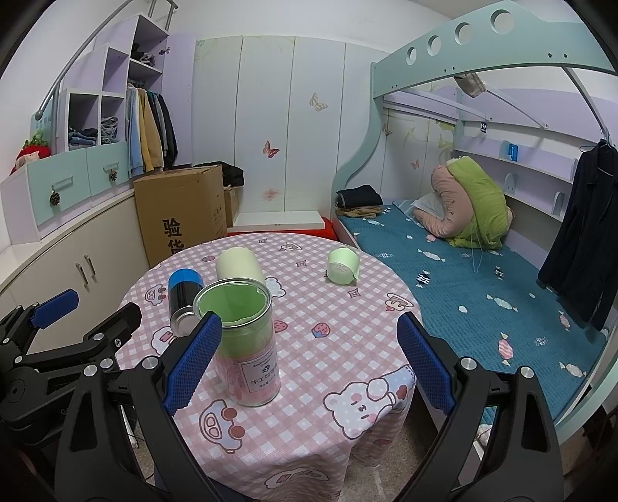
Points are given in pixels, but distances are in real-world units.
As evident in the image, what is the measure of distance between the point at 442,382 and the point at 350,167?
1.86 m

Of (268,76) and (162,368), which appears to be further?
(268,76)

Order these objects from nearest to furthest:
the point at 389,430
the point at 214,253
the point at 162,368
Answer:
the point at 162,368, the point at 389,430, the point at 214,253

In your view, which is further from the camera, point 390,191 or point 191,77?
point 390,191

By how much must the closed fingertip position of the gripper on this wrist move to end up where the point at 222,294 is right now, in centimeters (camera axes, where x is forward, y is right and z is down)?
(8.1, -8.3, 0.7)

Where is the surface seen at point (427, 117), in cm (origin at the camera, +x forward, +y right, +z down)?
(164.5, 102.3, -113.2)

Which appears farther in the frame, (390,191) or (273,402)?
(390,191)

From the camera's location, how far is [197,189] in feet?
3.37

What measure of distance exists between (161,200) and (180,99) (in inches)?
36.42

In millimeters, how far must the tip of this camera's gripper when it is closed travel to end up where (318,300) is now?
280

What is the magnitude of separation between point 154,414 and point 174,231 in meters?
1.26

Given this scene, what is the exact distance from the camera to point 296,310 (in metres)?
0.38

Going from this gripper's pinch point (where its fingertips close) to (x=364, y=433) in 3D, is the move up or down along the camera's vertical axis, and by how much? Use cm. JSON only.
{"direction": "down", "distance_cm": 16.2}

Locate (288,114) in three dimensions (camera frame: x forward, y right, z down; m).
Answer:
(1.563, -0.155, -0.994)

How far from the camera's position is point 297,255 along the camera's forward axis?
1.809ft

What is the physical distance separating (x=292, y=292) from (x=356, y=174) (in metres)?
1.61

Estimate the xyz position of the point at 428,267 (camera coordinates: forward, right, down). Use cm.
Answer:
(107.0, 59.3, 9.5)

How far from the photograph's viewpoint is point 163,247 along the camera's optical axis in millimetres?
1139

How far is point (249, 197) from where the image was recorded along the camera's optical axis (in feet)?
5.92

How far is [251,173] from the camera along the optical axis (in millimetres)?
1726

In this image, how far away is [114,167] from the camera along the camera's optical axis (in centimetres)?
88.1

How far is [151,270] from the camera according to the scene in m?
0.46

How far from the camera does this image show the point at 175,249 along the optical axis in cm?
115.2

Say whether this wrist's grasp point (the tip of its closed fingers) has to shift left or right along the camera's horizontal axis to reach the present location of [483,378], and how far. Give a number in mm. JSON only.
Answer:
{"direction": "right", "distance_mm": 65}

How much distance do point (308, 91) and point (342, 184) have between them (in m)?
0.79

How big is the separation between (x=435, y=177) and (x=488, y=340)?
4.133 feet

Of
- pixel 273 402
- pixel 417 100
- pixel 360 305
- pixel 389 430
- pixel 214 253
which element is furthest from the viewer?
pixel 417 100
